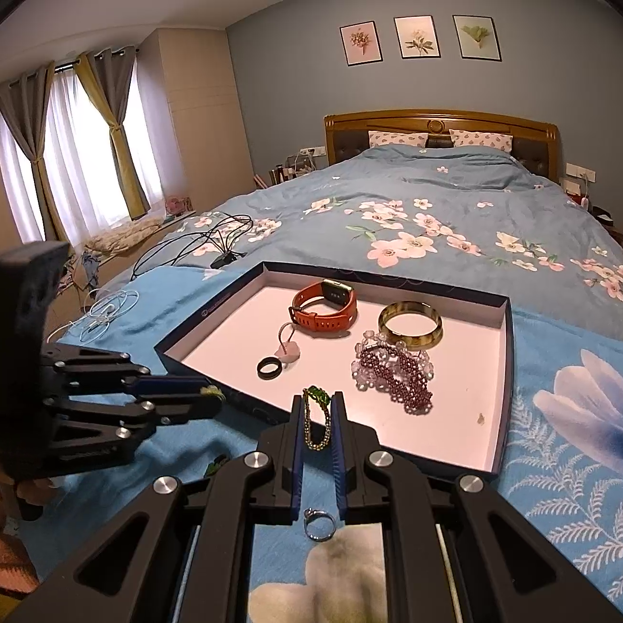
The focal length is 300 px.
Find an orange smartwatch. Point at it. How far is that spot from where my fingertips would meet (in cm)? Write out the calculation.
Where the fingertips would meet: pixel (317, 413), depth ≈ 12.9 cm
Orange smartwatch: pixel (336, 293), depth ≈ 31.4 cm
Ahead = object depth - fingertip depth = 31.4 - 12.9 = 18.5 cm
Right of the fingertips ≈ 2.2 cm
Down from the fingertips ≈ -7.9 cm
Straight-line distance = √(ahead² + right² + down²) = √(18.5² + 2.2² + (-7.9)²) = 20.2 cm
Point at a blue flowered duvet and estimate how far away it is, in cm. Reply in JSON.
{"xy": [399, 215], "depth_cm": 71.1}
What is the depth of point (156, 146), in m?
2.026
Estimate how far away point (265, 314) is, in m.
0.331
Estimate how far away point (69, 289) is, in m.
1.478
